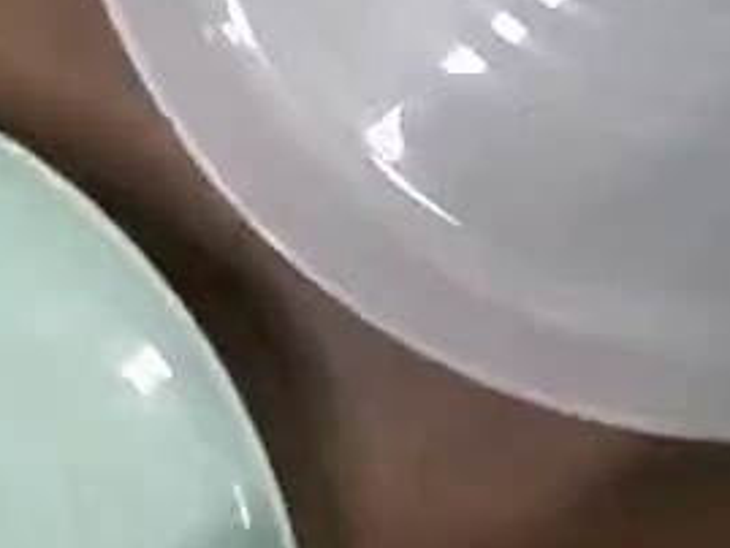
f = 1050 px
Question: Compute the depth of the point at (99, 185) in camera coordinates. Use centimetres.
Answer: 17.1cm.

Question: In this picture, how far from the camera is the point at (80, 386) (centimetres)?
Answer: 17.1cm.

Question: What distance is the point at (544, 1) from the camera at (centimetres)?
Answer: 15.1cm.

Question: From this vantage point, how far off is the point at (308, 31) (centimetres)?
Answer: 15.7cm.

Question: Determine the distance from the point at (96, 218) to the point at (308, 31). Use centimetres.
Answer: 4.2cm.

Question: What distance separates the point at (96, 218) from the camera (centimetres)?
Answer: 15.4cm.

